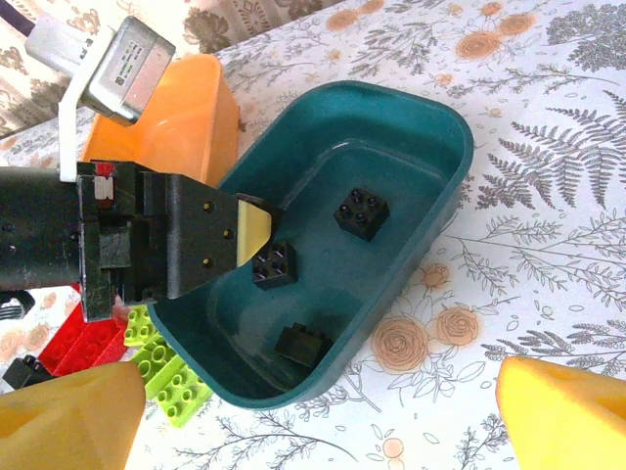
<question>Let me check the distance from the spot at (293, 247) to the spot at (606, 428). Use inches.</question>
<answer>roughly 10.9 in</answer>
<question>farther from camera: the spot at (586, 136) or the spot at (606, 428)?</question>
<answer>That's the spot at (586, 136).</answer>
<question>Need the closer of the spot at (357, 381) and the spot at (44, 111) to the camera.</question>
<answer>The spot at (357, 381) sits closer.</answer>
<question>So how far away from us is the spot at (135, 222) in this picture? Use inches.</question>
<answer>It's 6.6 in away.</answer>
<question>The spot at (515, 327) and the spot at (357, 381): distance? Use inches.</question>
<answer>4.4 in or so.</answer>
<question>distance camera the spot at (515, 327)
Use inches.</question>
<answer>9.7 in, roughly.</answer>
